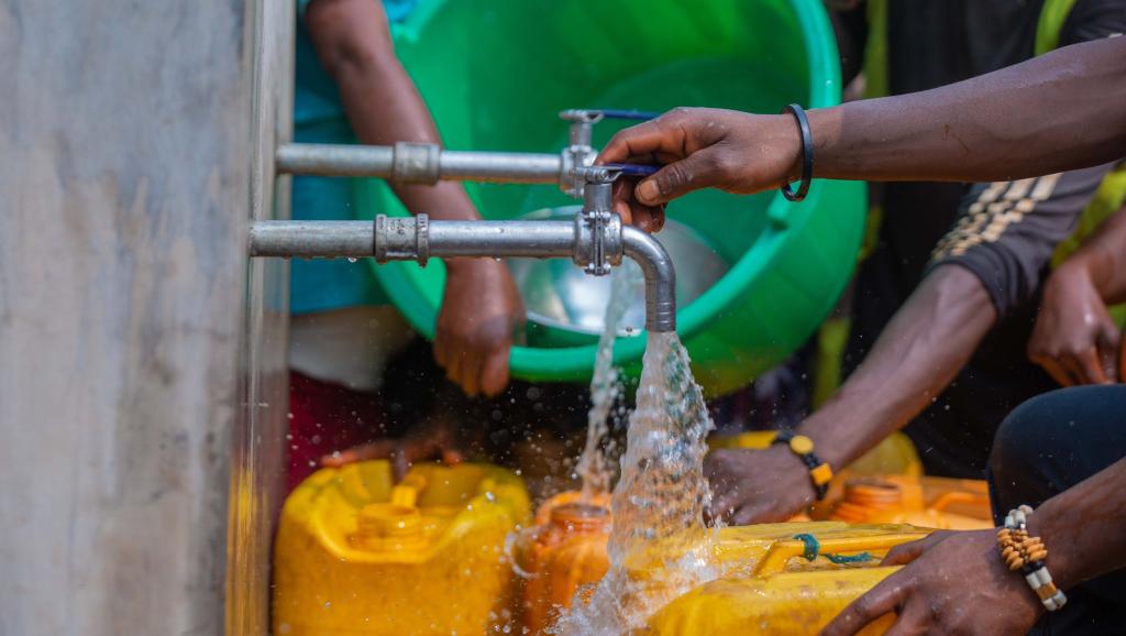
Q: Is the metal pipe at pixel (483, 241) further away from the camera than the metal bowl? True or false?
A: false
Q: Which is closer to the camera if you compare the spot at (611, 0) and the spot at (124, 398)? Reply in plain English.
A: Should be the spot at (124, 398).
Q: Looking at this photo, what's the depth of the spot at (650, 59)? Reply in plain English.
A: Roughly 2.24 meters from the viewpoint.
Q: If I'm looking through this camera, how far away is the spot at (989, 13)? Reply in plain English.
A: 2.07 meters.
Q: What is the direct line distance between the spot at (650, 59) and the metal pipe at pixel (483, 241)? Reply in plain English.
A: My estimate is 0.96 meters.
